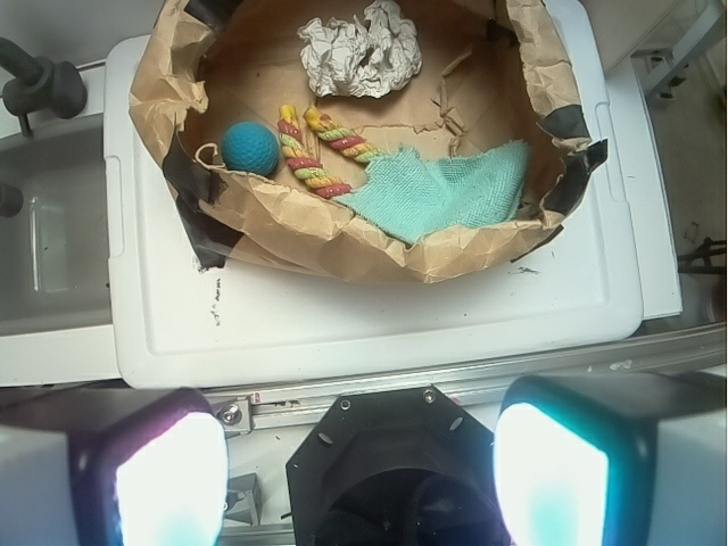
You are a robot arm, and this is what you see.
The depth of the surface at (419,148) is 30cm.
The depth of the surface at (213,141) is 30cm.
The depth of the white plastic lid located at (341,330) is 29cm.
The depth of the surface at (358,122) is 30cm.
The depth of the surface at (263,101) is 30cm.
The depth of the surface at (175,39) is 20cm.
